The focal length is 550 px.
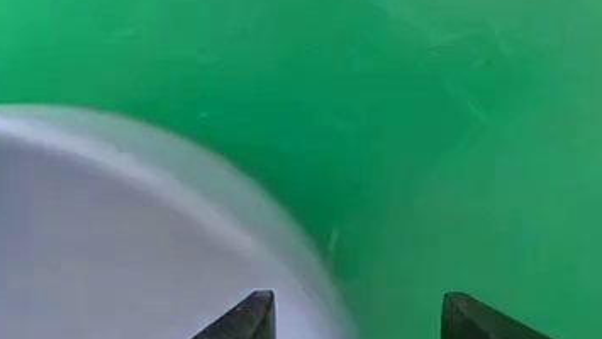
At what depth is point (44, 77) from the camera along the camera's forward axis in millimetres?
173

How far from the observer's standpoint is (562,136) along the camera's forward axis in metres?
0.159

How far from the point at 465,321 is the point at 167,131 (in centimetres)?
11.5

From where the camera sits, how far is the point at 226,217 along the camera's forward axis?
0.347 ft

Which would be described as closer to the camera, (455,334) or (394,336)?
(455,334)

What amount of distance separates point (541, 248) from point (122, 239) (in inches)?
5.21

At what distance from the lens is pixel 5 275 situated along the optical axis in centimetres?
16.7

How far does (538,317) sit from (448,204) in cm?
5.4

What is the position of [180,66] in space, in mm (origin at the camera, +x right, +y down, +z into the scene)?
(-36, -30, 166)

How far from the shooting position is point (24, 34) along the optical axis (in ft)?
0.554

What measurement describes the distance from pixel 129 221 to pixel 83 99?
0.041m

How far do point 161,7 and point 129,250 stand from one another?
7.3 cm

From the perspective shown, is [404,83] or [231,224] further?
[404,83]

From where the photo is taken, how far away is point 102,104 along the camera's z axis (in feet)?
0.570

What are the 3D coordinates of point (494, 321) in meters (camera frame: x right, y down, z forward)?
(0.032, 0.025, 0.088)

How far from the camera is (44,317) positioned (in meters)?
0.175

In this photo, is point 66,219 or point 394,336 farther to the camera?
point 394,336

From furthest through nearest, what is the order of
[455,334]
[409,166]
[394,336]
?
[394,336], [409,166], [455,334]

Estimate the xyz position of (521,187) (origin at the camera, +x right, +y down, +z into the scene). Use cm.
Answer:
(6.7, 0.6, 16.6)

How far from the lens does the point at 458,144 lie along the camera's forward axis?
6.47 inches

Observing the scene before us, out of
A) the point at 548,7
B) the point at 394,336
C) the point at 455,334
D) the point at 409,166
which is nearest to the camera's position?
the point at 455,334

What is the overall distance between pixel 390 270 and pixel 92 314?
100 mm

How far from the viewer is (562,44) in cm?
15.1
